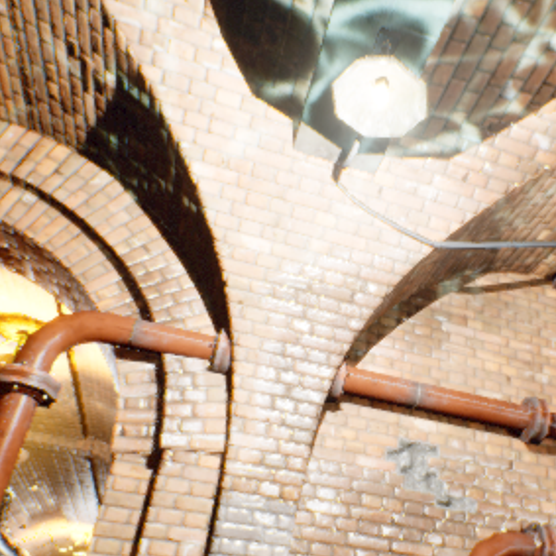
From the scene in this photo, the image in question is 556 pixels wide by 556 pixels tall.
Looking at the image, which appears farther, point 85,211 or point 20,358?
point 85,211

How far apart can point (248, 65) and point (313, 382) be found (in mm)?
2019

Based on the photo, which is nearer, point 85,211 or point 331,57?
point 331,57

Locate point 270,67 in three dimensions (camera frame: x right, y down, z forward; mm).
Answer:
(-9, -1241, 4038)

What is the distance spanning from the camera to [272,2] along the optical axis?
3718 mm

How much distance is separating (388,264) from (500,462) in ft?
5.71

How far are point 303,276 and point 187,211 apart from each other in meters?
0.93

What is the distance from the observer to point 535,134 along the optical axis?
4116 mm

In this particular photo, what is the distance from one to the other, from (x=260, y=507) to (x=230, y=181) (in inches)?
82.1

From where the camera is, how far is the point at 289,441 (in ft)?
13.2

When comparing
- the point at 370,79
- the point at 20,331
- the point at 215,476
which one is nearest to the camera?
the point at 370,79

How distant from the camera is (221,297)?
451cm

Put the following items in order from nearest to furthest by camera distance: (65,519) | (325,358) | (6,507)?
(325,358) < (6,507) < (65,519)

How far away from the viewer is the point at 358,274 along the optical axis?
173 inches

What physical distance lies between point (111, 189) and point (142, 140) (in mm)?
541

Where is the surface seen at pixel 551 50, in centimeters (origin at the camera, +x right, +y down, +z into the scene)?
(161, -133, 363)

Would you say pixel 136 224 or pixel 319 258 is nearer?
pixel 319 258

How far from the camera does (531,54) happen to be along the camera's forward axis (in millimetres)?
3658

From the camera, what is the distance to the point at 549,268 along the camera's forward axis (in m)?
5.43

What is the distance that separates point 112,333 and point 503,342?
9.99ft

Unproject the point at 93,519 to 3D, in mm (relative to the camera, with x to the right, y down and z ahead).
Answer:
(-4196, 5710, 15116)

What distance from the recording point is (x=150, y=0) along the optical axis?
3.98 m

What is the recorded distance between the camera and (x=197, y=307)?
456 centimetres
